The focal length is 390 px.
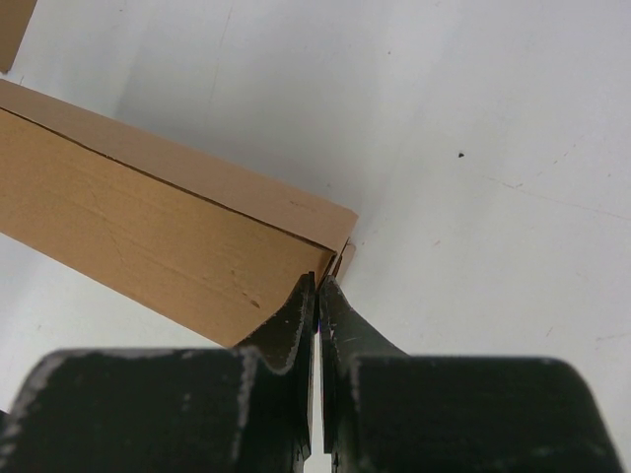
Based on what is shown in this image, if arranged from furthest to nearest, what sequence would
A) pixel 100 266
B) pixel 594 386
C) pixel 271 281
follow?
pixel 594 386
pixel 100 266
pixel 271 281

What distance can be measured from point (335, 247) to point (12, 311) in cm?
39.6

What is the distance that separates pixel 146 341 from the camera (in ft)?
1.21

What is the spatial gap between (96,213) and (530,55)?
35.4cm

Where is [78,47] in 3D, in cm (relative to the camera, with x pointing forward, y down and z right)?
(37.9, -19.1, -24.1)

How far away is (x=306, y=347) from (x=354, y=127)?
0.29m

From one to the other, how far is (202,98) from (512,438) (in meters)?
0.39

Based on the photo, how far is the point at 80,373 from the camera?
0.107ft

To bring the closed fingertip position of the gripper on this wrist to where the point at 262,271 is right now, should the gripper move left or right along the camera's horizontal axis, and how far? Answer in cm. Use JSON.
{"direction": "left", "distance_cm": 2.4}

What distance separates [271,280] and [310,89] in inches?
9.48

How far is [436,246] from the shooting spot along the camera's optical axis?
33.7cm

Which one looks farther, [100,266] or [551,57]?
[551,57]

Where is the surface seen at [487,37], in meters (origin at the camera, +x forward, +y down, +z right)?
(0.332, -0.175, 0.146)

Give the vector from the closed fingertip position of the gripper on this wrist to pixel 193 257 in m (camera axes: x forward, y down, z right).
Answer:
(0.027, -0.008, -0.057)

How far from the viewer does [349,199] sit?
346mm

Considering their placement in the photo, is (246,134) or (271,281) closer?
(271,281)

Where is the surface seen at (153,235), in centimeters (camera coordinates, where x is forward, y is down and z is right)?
(18.2, -0.2, -7.9)

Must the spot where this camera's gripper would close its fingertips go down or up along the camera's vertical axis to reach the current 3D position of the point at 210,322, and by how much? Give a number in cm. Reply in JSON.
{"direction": "down", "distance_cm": 2.2}

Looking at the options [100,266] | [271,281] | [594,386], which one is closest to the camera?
[271,281]

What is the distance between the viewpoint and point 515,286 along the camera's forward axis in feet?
1.08

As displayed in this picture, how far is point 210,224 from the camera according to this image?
0.17 meters

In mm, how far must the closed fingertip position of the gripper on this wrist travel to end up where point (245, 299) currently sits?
40

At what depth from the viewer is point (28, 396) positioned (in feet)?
0.11

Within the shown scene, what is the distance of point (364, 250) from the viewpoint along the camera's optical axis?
34.4 cm

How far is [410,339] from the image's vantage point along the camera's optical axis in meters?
0.34

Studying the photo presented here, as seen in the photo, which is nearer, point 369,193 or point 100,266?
point 100,266

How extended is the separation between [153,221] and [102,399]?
6.40 inches
